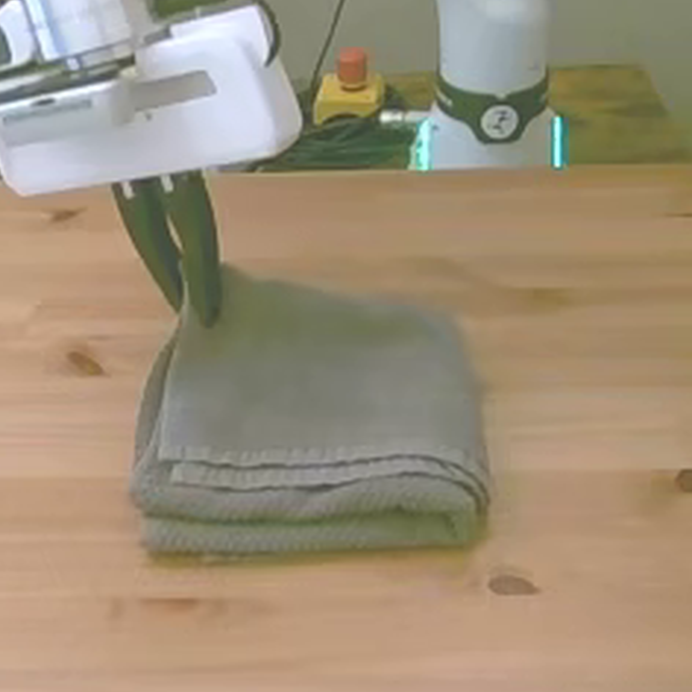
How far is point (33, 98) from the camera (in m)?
0.690
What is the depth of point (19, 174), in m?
0.715
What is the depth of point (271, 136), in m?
0.629
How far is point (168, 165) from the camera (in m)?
0.667
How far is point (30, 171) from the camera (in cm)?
71.0
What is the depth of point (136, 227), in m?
0.702
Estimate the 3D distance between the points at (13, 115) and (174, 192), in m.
0.112
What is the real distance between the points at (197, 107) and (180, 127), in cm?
1.8
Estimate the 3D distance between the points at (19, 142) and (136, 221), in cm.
8.7
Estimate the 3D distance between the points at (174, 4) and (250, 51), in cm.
5.2
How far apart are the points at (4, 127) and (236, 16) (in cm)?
17.5
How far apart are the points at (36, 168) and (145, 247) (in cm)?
8.2
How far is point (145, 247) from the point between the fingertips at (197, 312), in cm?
5.3
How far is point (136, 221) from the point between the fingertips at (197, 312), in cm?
7.0
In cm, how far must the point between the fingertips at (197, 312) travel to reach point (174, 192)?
8.5
